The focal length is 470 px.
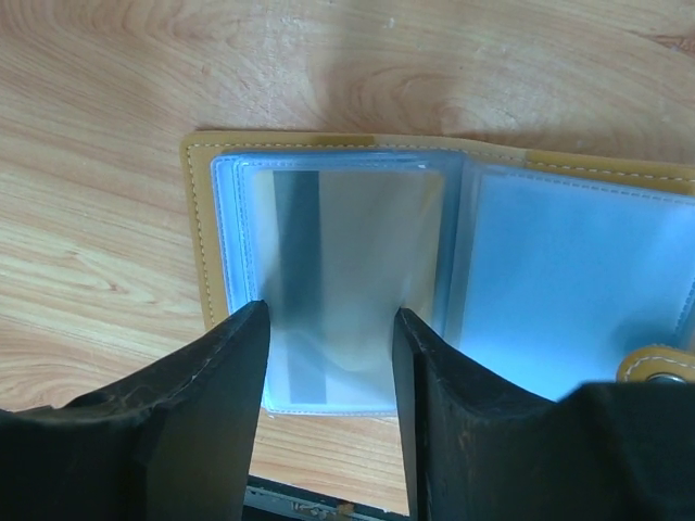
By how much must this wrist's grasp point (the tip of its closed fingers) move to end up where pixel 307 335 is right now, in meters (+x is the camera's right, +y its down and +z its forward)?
(-0.007, 0.008, 0.004)

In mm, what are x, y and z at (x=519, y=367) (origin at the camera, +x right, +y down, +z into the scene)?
(51, 32, 139)

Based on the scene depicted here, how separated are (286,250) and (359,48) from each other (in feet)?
0.20

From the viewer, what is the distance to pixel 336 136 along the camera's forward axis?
13.5cm

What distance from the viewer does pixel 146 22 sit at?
0.13 metres

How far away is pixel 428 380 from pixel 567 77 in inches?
3.55

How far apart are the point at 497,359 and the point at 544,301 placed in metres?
0.03

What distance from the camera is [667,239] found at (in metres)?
0.11

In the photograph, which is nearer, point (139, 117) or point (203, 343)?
point (203, 343)

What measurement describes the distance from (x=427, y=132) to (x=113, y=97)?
0.307ft

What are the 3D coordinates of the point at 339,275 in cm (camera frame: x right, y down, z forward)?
(-0.2, 0.4, 14.3)

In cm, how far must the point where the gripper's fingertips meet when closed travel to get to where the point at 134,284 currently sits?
7.3

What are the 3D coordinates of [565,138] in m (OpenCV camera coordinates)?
(0.061, -0.034, 0.130)

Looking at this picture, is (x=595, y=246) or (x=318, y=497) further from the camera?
(x=318, y=497)

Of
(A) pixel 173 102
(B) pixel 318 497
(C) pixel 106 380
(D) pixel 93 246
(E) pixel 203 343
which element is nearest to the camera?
(E) pixel 203 343

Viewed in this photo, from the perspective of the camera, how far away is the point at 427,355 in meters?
0.10

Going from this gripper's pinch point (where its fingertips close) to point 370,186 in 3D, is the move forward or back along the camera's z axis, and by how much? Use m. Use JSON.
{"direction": "back", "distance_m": 0.020}

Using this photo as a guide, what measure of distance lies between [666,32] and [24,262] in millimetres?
212

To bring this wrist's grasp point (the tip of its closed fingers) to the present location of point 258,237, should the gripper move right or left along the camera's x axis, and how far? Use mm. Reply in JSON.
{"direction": "left", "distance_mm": 21}

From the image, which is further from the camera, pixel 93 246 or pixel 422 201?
pixel 93 246

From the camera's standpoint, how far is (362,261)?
5.50 inches

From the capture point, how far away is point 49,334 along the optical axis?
182mm

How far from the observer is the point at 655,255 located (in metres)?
0.11

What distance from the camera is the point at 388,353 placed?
154 millimetres

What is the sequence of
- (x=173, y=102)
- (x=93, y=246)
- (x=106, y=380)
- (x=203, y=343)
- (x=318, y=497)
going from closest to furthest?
(x=203, y=343) < (x=173, y=102) < (x=93, y=246) < (x=106, y=380) < (x=318, y=497)

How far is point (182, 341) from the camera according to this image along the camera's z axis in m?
0.18

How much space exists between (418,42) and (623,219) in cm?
6.9
